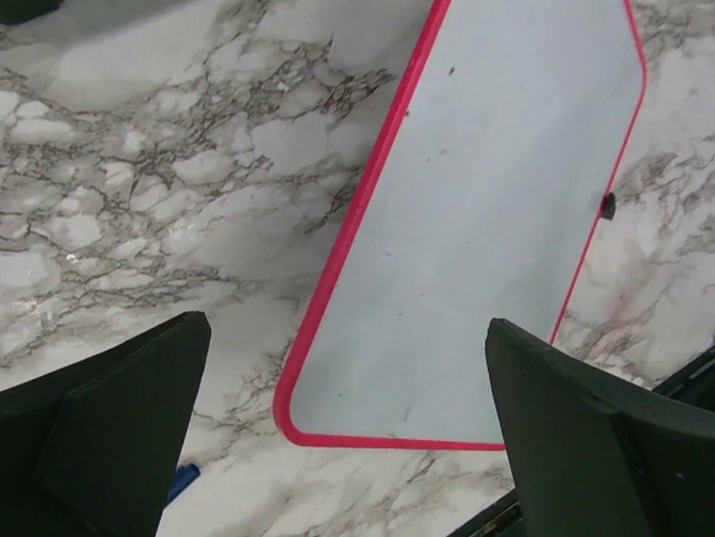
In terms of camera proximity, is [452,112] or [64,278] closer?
[452,112]

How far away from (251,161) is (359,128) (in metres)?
0.088

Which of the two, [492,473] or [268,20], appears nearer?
[268,20]

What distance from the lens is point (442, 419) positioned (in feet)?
0.984

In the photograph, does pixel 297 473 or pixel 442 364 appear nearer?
pixel 442 364

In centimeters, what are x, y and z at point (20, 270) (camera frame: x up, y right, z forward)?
(-0.2, -21.9, 31.1)

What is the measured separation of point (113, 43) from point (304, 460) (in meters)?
0.329

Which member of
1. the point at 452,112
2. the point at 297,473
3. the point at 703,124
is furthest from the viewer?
the point at 703,124

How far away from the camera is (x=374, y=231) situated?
21.5cm

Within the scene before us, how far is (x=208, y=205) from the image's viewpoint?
344 millimetres

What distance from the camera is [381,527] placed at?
0.400 metres

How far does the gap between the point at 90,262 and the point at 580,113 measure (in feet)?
1.167

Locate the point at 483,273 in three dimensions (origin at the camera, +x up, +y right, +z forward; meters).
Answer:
(-0.003, 0.078, 0.296)

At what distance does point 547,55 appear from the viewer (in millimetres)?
287

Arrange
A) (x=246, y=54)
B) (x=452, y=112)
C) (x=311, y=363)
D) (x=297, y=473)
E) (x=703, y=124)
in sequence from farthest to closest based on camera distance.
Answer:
1. (x=703, y=124)
2. (x=297, y=473)
3. (x=246, y=54)
4. (x=452, y=112)
5. (x=311, y=363)

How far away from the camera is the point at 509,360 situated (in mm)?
124

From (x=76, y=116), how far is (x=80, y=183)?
1.74 inches

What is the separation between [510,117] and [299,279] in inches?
7.38

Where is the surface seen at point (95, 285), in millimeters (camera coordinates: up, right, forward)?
(-12, -177, 325)

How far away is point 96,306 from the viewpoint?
326mm

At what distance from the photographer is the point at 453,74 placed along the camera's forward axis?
0.747 ft

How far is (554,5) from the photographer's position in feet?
0.915

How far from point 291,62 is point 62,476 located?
0.336 m
